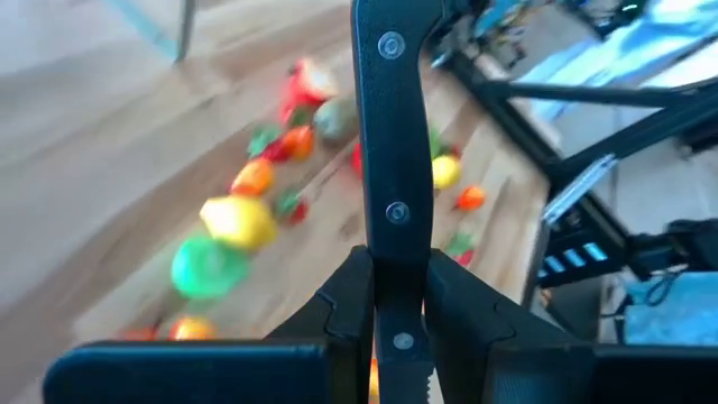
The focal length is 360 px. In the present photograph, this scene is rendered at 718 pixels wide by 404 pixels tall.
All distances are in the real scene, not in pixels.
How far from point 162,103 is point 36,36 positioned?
10.4 centimetres

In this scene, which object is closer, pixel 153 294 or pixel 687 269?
pixel 153 294

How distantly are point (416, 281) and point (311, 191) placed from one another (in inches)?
11.98

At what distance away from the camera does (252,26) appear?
44.5cm

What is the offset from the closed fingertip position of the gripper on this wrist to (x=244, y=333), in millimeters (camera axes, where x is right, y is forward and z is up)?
(-105, 184, -85)

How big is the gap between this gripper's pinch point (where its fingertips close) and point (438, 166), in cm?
38.4

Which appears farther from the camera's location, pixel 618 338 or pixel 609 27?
pixel 618 338

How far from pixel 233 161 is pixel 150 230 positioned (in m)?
0.101

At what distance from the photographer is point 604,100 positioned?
560 millimetres

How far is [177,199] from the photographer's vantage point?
31.0 cm

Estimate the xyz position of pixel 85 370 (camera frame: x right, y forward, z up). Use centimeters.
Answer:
(-2.7, 3.5, -1.6)

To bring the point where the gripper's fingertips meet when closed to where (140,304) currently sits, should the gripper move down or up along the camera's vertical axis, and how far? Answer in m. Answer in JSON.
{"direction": "down", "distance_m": 0.054}

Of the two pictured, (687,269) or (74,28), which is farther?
(687,269)

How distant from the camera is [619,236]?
0.699 meters

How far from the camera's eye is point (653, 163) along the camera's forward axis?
12.250 ft

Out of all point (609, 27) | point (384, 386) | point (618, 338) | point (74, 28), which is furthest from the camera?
point (618, 338)

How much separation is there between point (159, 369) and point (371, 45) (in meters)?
0.075

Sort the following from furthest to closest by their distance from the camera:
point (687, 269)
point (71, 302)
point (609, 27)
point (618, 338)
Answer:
point (618, 338) → point (609, 27) → point (687, 269) → point (71, 302)

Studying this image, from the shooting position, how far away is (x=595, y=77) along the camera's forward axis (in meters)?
1.624

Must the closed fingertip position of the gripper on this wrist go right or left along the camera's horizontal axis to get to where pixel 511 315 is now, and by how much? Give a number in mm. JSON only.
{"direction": "right", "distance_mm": 17}

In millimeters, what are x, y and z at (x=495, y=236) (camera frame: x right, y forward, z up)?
(198, 535, -46)

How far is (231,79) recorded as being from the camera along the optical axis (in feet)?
1.294

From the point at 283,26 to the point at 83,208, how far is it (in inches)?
13.04

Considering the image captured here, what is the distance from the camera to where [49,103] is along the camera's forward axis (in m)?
0.286

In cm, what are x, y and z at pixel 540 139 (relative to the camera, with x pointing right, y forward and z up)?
(34.7, 70.0, 12.7)

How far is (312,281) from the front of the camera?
0.345 meters

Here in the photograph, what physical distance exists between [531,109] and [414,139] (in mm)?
758
